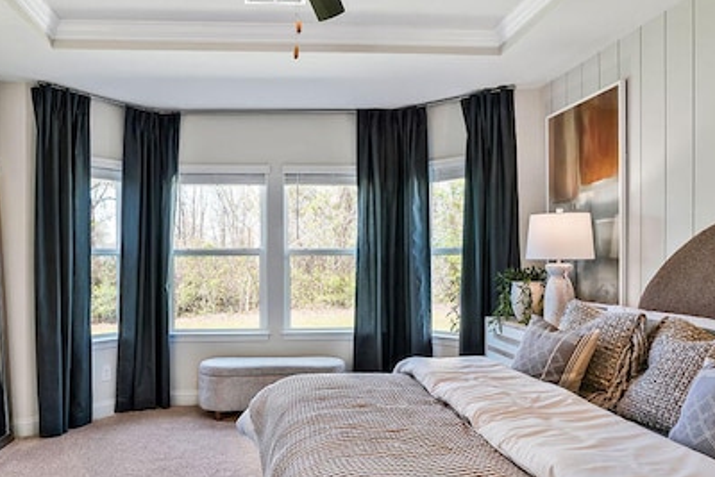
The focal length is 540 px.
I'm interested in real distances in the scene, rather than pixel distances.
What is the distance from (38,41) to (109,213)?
1.57 m

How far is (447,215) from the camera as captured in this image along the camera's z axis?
4.62 m

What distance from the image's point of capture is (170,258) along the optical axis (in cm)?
426

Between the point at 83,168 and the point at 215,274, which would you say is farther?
the point at 215,274

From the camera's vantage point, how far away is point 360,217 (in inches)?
177

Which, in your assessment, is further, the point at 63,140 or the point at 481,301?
the point at 481,301

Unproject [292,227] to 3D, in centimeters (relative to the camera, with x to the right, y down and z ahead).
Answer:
(-58, -9, 462)

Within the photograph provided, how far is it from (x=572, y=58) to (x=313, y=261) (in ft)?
7.79

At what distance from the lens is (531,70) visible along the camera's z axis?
12.8 ft

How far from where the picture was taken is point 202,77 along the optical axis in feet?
11.9

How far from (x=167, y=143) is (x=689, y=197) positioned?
350cm

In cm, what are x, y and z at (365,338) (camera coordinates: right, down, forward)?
(5, 83, 447)

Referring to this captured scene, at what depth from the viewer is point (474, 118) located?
4.35m

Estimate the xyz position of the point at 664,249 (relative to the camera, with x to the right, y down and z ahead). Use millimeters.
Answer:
(1560, 66, 3076)

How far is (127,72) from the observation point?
344cm

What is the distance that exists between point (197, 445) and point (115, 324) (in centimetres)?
136

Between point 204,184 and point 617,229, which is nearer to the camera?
point 617,229

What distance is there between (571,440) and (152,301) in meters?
3.40

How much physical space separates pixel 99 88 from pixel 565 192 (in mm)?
3374

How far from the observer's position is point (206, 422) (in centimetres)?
390

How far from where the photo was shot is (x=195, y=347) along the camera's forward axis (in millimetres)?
4374
